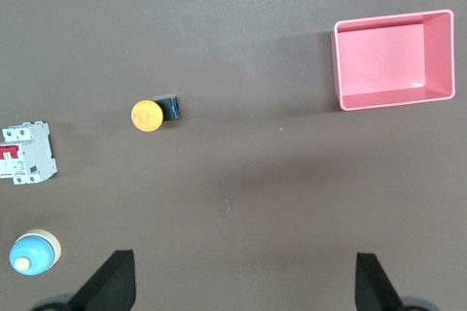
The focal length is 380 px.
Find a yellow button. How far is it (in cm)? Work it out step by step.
Pixel: (147, 114)
Endpoints: (131, 116), (162, 116)
Size in pixels = 162 - 131 = 31 px
Actual size: about 3.8 cm
Distance from the camera = focal length * actual size / size in pixels = 380 * 3.8 / 31 = 46.6 cm
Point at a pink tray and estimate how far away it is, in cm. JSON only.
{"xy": [393, 60], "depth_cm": 52.4}
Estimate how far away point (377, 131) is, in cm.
54.6
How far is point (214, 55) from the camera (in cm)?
51.9
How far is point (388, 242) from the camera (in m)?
0.581
